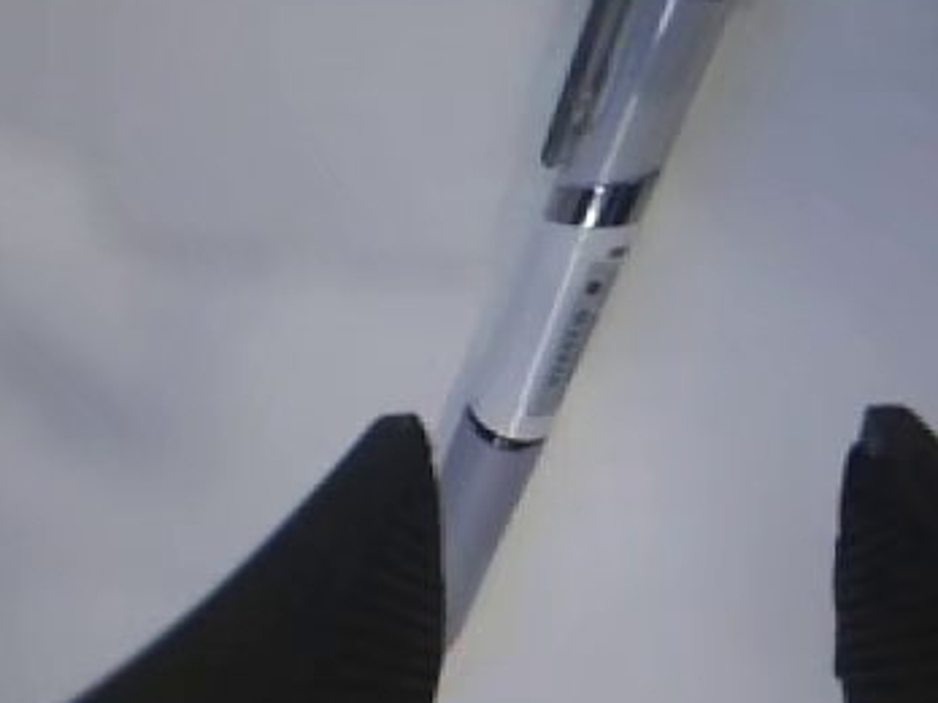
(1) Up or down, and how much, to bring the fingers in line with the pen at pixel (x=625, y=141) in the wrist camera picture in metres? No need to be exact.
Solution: 0.01 up
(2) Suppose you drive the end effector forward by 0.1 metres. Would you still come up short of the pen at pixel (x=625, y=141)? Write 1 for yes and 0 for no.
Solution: 0
